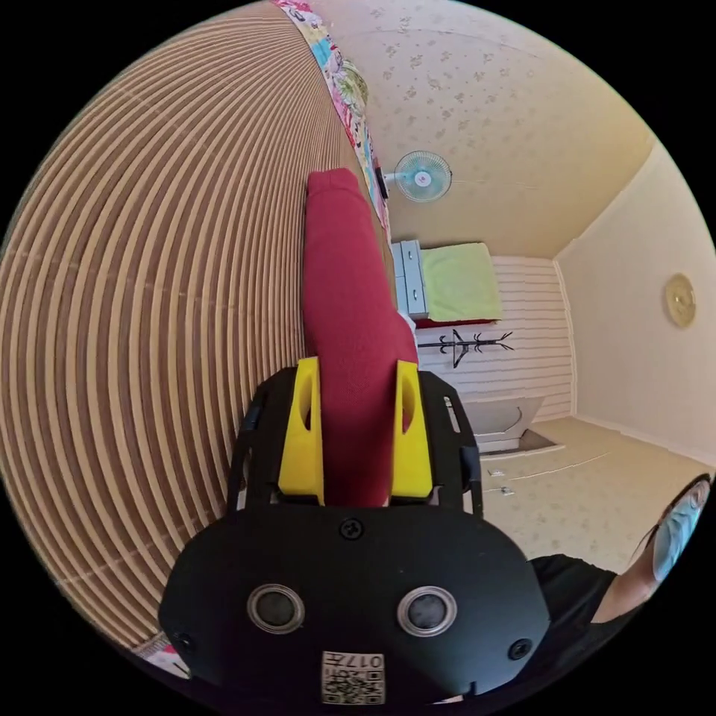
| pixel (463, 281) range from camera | 245 cm |
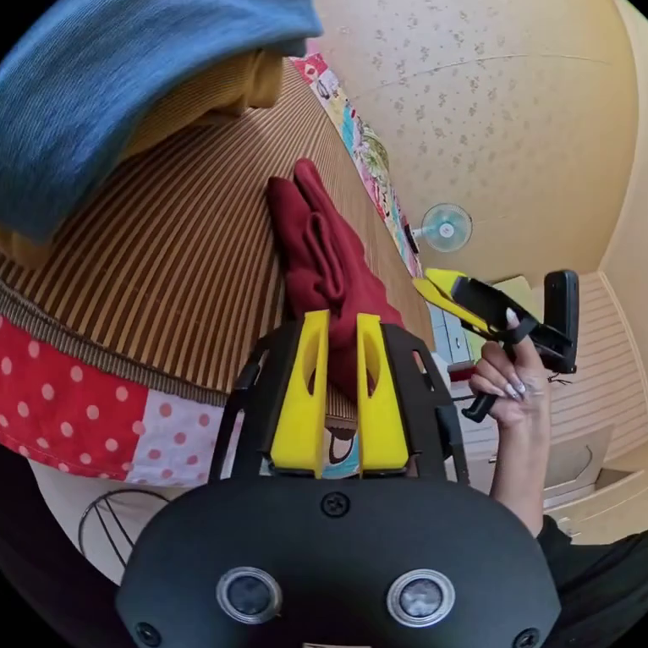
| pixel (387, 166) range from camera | 135 cm |
